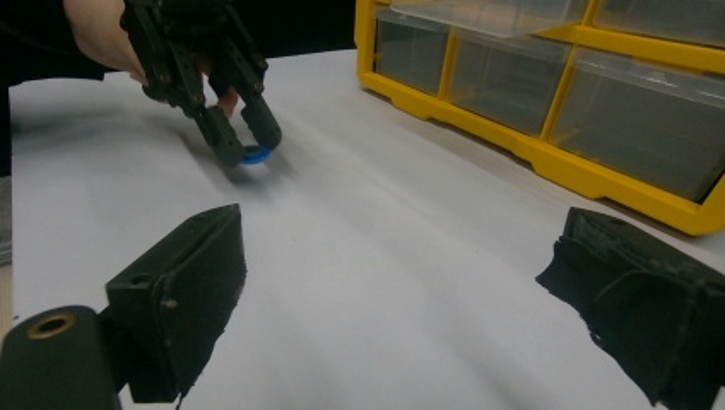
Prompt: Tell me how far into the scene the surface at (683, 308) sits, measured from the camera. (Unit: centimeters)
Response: 6.4

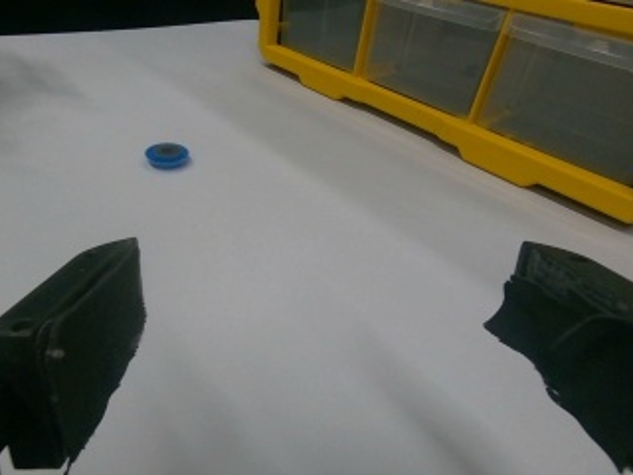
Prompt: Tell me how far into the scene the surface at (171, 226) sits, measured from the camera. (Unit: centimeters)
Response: 23.5

